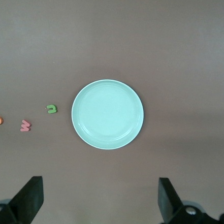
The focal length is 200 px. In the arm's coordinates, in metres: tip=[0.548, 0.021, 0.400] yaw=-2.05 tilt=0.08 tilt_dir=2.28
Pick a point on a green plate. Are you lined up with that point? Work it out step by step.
Green plate: at (107, 114)
Where the gripper would land: (114, 104)
Error right in the image ≈ -0.019 m
Error up in the image ≈ -0.028 m
Image right, in the arm's axes = (cos(yaw), sin(yaw)) = (cos(-2.05), sin(-2.05)) = (-0.461, -0.887)
Image up, in the arm's axes = (-sin(yaw), cos(yaw)) = (0.887, -0.461)
Move = error right × image right + error up × image up = -0.019 × (-0.461, -0.887) + (-0.028) × (0.887, -0.461) = (-0.016, 0.030) m
New position = tip + move = (0.548, 0.021) + (-0.016, 0.030) = (0.532, 0.051) m
Length of the move = √((-0.016)² + 0.030²) = 0.034 m
Lined up (within 0.02 m)? 0.034 ≥ 0.02, so no
